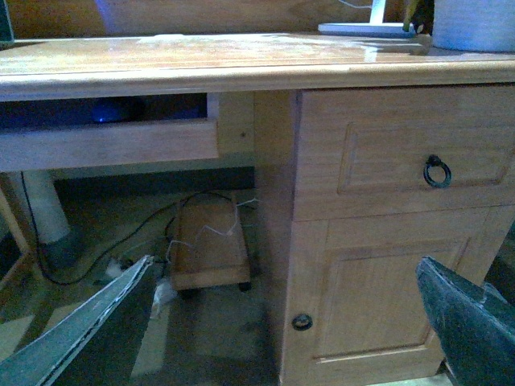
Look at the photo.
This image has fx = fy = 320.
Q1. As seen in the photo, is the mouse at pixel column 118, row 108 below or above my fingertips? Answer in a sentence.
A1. The mouse at pixel column 118, row 108 appears above the fingertips in the photo.

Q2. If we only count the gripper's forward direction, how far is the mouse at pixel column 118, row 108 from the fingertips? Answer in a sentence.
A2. The along-axis distance from the fingertips to the mouse at pixel column 118, row 108 works out to 11.8 inches.

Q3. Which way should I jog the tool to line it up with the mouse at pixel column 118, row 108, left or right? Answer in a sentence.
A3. Horizontally, the mouse at pixel column 118, row 108 is offset from the gripper to the left.

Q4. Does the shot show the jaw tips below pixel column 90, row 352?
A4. No.

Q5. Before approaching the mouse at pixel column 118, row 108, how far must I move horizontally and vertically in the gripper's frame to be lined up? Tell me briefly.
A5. Move 6.8 inches left and 1.1 inches down.

